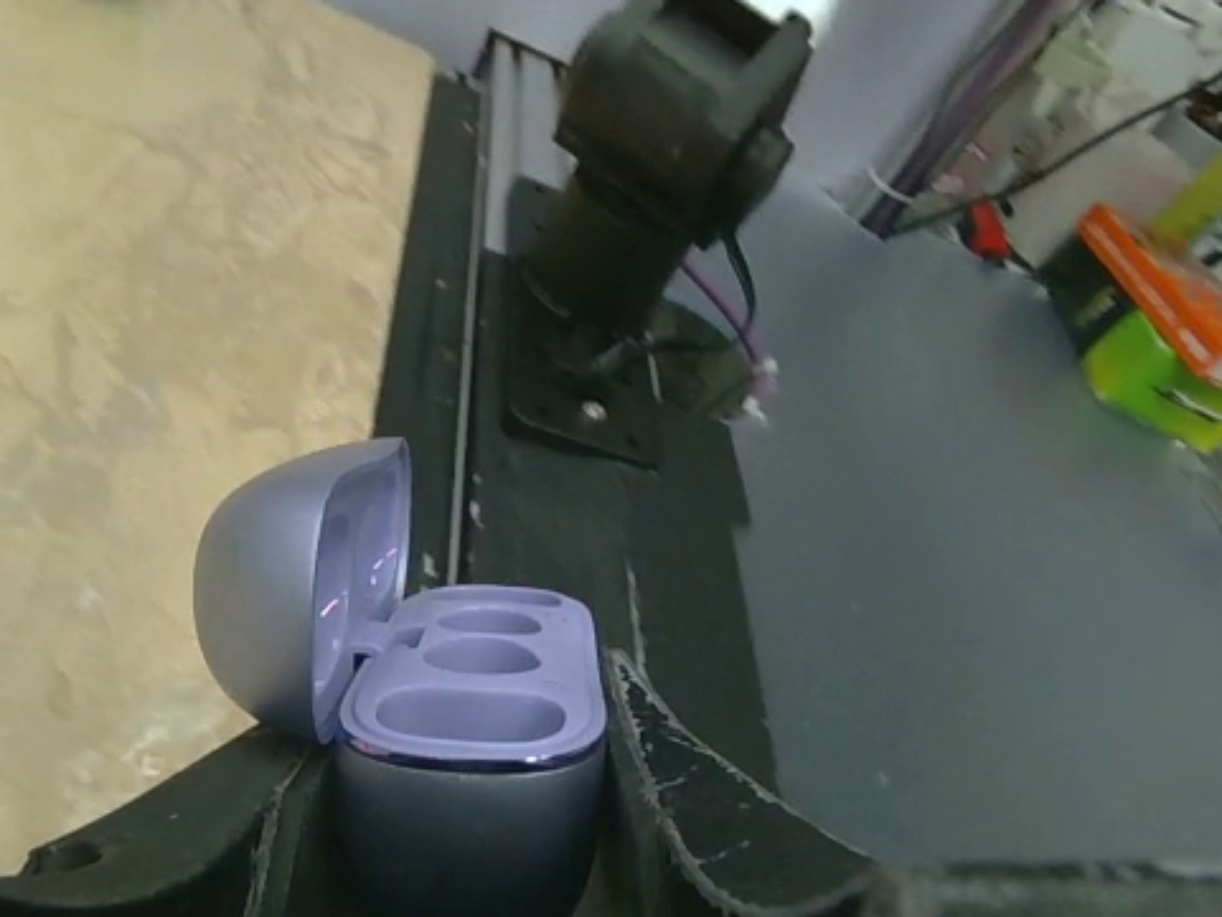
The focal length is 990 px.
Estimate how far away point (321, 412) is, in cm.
36.1
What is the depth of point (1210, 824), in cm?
42.1
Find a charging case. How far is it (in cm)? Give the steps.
Position in the image: (456, 699)
Opposite edges: (288, 466), (571, 912)
Size in pixels = √((571 − 288)² + (912 − 466)²) = 528 px
Physical size ≈ 5.4 cm
Depth = focal length × physical size ÷ size in pixels = 990 × 5.4 ÷ 528 = 10.1 cm
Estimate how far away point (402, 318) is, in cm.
42.5
